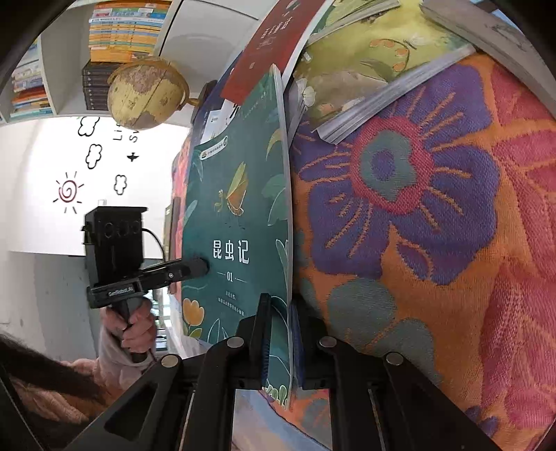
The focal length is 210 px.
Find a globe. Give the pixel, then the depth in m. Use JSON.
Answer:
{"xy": [146, 93], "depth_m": 0.290}

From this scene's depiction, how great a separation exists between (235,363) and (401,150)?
10.7cm

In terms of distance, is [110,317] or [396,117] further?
[110,317]

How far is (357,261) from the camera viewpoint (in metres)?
0.089

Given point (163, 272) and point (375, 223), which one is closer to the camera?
point (375, 223)

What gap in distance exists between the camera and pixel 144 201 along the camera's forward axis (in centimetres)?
152.5

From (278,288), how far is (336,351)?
0.060 m

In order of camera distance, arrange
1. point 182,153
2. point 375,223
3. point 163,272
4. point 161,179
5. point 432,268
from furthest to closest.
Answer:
point 161,179 > point 182,153 > point 163,272 > point 375,223 > point 432,268

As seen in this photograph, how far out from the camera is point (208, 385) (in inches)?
2.16

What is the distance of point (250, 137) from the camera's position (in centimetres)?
16.0

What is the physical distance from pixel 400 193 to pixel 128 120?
0.524m

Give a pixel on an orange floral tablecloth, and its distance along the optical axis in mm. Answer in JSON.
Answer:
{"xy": [434, 226], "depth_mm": 61}

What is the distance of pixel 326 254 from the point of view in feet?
0.342

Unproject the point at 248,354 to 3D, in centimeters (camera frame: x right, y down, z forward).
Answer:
(-1.2, 4.3, 7.7)

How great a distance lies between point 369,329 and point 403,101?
0.329 feet

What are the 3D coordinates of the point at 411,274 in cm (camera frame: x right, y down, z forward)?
(4.9, 1.0, 6.8)

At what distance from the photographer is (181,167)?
1.549 ft

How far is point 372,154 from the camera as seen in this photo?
0.082 metres

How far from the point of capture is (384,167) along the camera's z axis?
7.8 cm

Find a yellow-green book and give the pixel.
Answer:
(365, 58)
